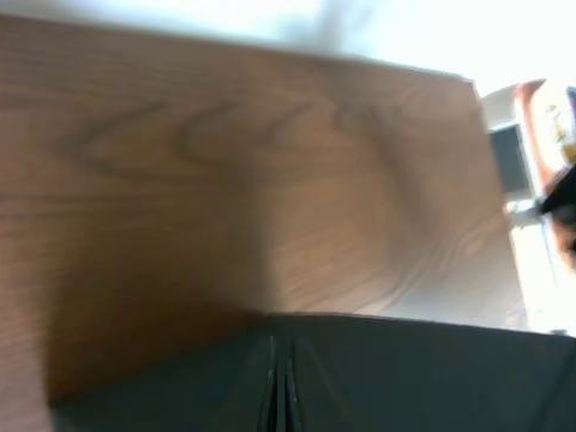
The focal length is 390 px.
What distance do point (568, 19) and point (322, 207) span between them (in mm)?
684

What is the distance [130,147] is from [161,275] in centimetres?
11.2

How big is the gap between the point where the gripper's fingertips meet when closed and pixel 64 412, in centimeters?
24.2

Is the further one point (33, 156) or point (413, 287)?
point (413, 287)

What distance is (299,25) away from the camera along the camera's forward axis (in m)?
0.470

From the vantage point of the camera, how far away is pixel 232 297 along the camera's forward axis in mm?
373

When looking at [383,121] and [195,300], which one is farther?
[383,121]

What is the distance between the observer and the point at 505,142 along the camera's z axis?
1107 millimetres

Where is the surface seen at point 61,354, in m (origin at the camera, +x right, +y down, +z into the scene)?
(-0.160, 0.098, 0.270)

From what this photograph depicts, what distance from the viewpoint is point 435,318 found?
616mm

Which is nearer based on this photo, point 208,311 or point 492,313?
point 208,311

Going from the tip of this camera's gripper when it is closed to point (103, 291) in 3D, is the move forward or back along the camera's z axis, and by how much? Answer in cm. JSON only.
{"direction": "forward", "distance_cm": 20.1}

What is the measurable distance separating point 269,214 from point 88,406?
0.238 m

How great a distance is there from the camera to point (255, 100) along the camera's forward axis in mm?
434

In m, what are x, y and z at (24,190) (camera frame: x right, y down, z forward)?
(-0.188, -0.018, 0.271)

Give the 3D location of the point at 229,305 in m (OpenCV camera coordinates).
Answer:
(-0.055, 0.085, 0.369)

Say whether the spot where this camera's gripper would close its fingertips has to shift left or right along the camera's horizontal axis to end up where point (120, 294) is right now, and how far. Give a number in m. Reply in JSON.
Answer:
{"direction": "left", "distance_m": 0.129}

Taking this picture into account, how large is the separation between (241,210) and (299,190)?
89 mm

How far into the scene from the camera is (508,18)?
26.67 inches

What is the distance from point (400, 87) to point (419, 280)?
1.060 feet

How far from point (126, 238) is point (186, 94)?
0.502ft

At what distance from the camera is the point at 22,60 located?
0.284 m

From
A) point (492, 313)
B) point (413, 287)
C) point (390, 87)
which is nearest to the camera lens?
point (413, 287)

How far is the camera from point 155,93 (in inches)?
13.89

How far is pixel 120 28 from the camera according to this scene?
1.118 feet

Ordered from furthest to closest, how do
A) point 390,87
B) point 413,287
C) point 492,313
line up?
point 492,313, point 390,87, point 413,287

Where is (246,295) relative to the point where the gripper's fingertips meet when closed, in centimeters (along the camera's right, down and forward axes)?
(-3.8, 4.5, 28.8)
